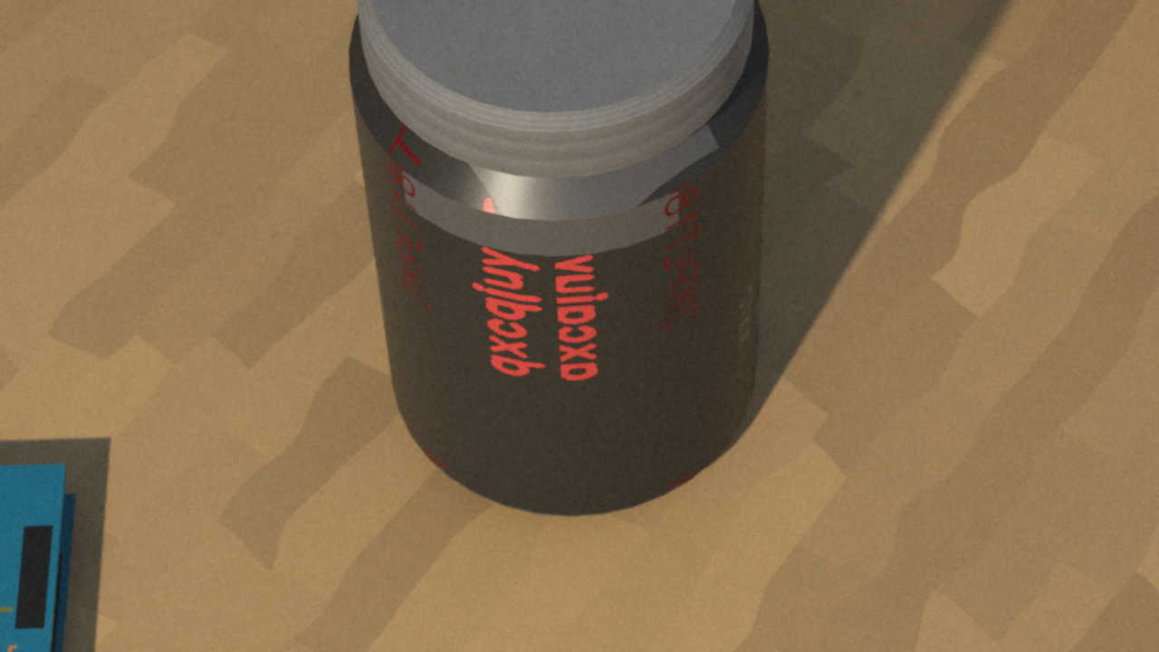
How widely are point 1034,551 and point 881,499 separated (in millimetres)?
28

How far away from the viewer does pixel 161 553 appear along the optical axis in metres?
0.534

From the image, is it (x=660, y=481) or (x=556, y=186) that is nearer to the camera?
(x=556, y=186)

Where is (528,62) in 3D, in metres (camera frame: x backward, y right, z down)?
(-0.449, -0.007, -0.038)

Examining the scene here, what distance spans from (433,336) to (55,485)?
0.078 m

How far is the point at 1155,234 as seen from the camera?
0.566 meters

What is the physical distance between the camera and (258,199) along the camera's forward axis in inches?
22.67

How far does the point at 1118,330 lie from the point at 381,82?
16.3 centimetres

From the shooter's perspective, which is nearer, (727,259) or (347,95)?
(727,259)

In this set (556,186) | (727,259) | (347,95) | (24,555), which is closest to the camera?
(556,186)

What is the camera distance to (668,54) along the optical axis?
44.9 centimetres

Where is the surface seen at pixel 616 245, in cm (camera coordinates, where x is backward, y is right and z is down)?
(-46.5, 0.5, -1.2)

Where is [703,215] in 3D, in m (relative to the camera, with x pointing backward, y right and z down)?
(-0.471, 0.019, -0.017)

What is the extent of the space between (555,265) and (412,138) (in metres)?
0.029

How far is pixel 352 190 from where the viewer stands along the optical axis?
1.891 feet

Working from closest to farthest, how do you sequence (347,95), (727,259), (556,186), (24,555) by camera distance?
(556,186) → (727,259) → (24,555) → (347,95)

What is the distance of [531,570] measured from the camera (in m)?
0.530

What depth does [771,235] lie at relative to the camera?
1.865ft

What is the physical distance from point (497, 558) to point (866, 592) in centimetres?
6.3

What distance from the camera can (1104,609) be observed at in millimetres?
523

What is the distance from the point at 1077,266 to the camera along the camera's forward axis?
1.846ft

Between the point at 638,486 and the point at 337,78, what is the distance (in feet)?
0.377

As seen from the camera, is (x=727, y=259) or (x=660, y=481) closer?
(x=727, y=259)
